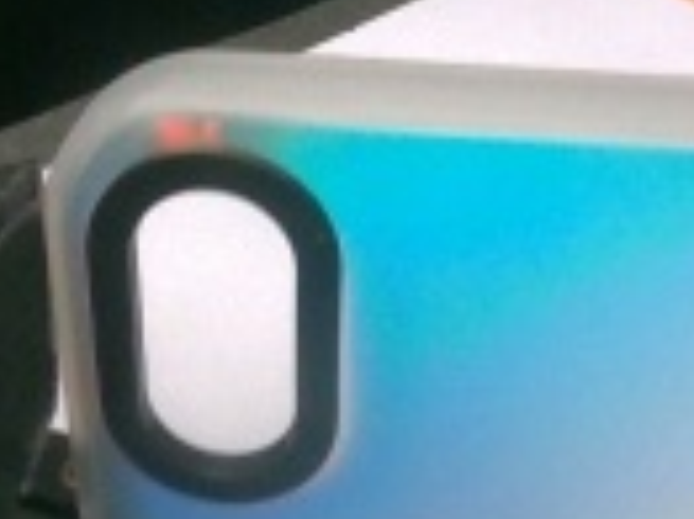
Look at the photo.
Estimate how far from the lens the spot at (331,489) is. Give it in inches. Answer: 3.3
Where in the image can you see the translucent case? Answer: (537,431)
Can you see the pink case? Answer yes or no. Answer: No.
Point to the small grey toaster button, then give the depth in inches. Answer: Not in view.
